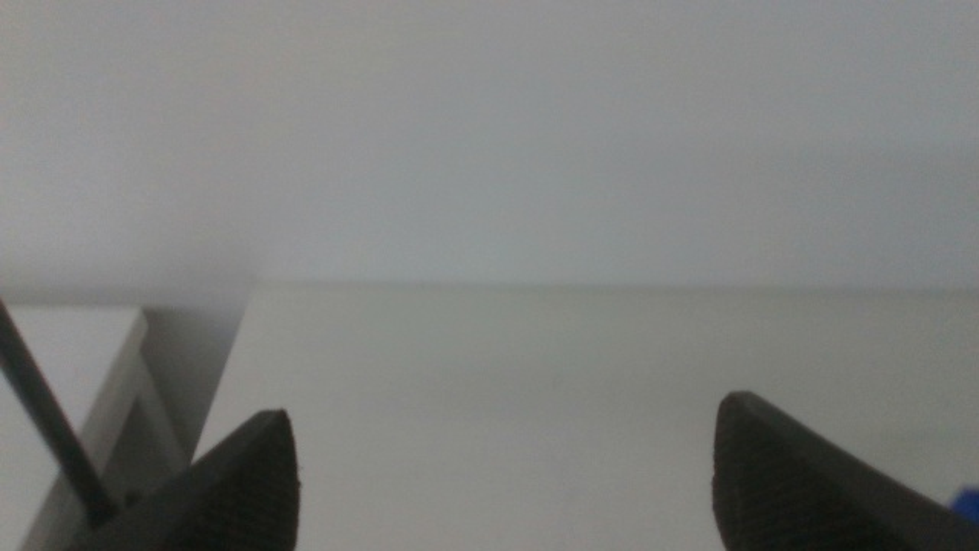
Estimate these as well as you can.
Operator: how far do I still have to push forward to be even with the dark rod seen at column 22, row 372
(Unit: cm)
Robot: Estimated 28.2 cm.
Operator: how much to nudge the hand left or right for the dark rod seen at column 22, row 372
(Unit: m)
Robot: 0.294 m to the left, more or less.
